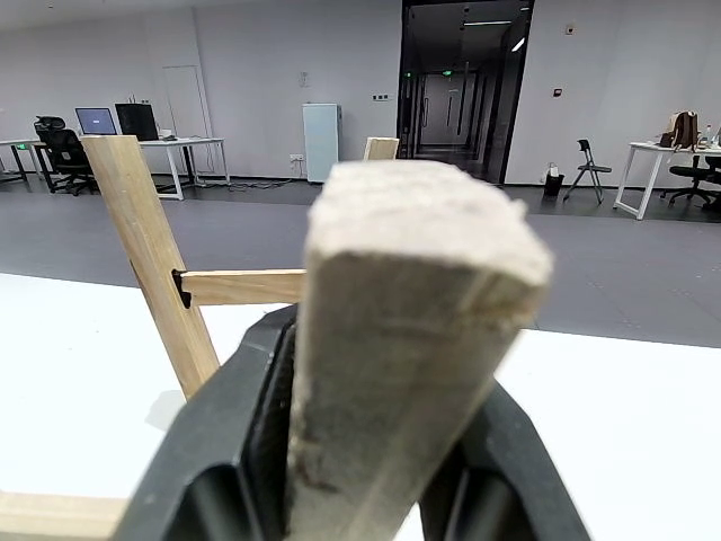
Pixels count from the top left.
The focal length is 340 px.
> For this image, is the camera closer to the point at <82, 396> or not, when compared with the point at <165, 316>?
No
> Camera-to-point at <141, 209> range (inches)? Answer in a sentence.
The estimated depth of the point at <141, 209> from the camera is 7.6 inches.
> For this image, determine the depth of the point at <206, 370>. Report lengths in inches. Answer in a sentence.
The estimated depth of the point at <206, 370> from the camera is 9.2 inches.
